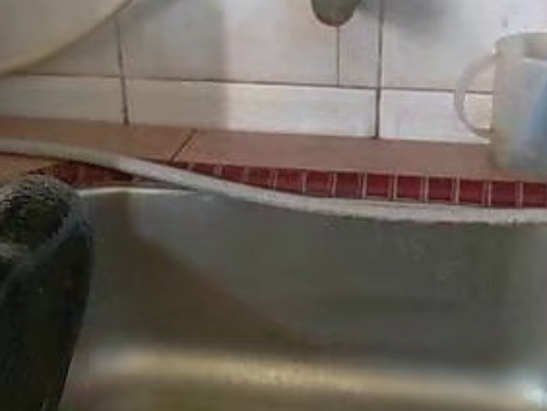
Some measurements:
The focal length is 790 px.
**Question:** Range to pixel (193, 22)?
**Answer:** The depth is 21.1in.

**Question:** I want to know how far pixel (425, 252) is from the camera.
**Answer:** Maybe 18.6in.

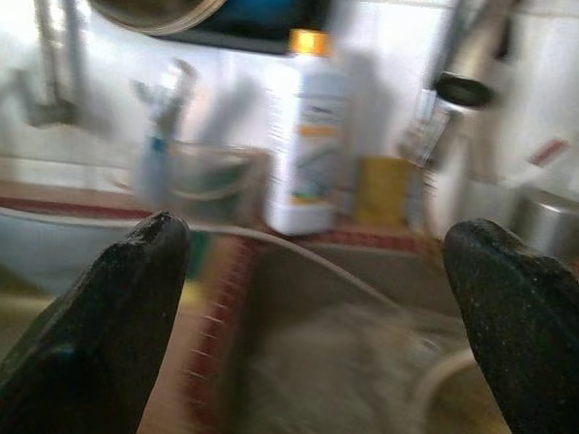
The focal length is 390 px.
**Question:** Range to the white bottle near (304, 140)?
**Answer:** The depth is 16.6in.

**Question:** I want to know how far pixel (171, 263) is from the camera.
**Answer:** Maybe 3.4in.

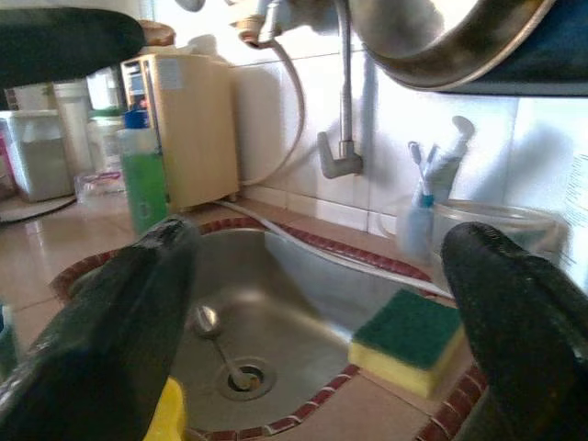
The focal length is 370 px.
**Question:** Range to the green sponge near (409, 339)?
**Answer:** The depth is 11.6in.

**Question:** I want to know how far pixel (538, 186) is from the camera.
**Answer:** Maybe 15.9in.

